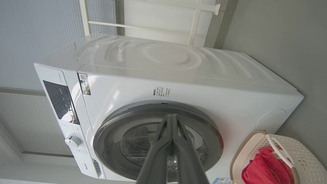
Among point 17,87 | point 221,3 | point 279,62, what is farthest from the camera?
point 17,87

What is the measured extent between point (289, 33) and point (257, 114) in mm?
342

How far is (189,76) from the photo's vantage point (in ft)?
1.408

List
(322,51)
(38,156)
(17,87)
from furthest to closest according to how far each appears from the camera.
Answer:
(38,156), (17,87), (322,51)

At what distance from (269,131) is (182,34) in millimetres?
954

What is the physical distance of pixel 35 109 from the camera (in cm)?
149.4

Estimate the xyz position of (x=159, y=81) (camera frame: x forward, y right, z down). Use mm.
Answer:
(392, -11, -30)

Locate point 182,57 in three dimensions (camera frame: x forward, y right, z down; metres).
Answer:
(0.564, 0.076, -0.136)

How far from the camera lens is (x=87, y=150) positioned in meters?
0.574

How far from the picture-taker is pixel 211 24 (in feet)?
3.692

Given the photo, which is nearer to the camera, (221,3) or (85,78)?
(85,78)

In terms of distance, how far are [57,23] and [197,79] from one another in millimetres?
1258

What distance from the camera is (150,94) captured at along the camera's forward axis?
0.411m

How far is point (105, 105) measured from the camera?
0.441 metres

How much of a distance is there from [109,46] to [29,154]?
88.31 inches

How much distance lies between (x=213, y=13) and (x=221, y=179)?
1107mm

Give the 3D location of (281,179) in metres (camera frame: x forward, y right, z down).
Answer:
(0.375, 0.340, 0.252)

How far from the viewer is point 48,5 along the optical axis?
103.5 cm

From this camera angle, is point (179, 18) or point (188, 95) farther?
point (179, 18)

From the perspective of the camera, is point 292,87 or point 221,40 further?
point 221,40

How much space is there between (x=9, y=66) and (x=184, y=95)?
1740 mm

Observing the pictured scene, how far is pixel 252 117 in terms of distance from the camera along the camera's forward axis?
452 mm

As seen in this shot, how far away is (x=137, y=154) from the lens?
1.959 ft
